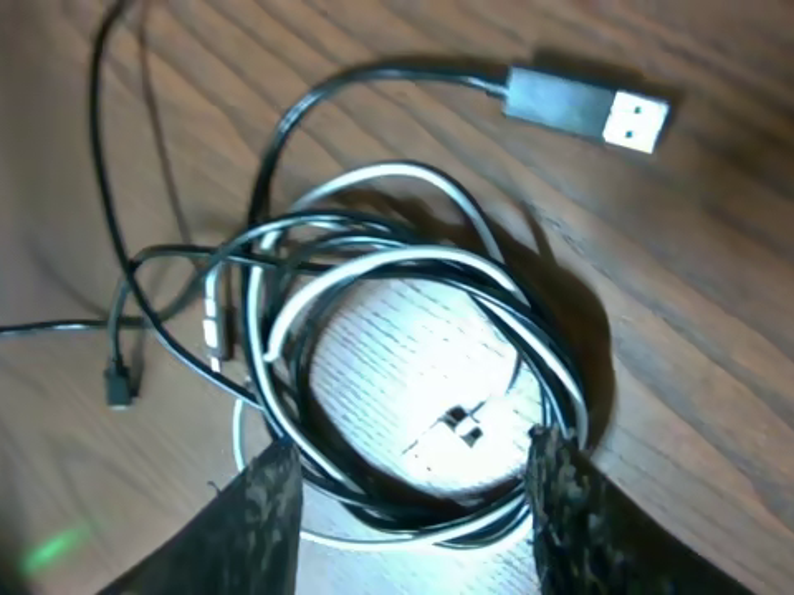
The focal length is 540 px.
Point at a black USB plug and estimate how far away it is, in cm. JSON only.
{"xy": [593, 109], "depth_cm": 13.4}
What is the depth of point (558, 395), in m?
0.151
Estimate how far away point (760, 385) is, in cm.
13.5
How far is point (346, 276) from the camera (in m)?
0.169
